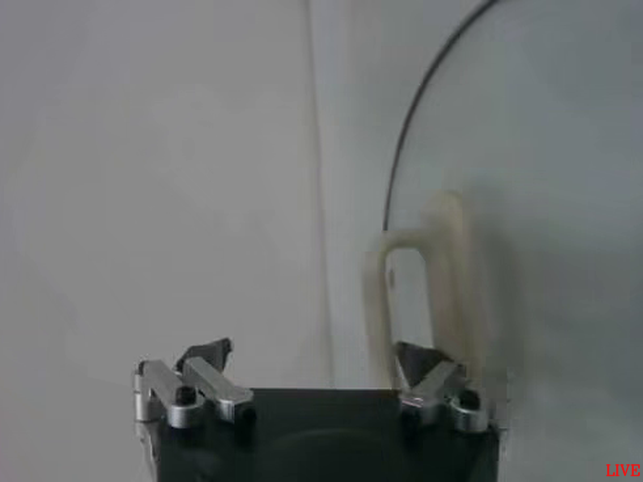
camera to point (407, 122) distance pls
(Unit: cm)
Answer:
The depth of point (407, 122) is 29.7 cm.
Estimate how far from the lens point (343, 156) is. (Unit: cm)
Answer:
The z-distance from the camera to point (343, 156) is 43.4 cm.
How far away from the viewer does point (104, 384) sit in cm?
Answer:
The camera is separated from point (104, 384) by 49.0 cm.
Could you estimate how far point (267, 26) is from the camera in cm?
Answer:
The estimated depth of point (267, 26) from the camera is 52.2 cm.
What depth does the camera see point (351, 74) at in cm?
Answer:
The range from the camera to point (351, 74) is 39.3 cm.
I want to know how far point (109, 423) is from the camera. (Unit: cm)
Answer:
The distance between the lens and point (109, 423) is 49.1 cm.
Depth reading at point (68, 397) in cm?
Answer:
The camera's distance to point (68, 397) comes out to 48.3 cm.
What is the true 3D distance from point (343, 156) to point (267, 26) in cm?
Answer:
distance from point (343, 156) to point (267, 26) is roughly 21.6 cm
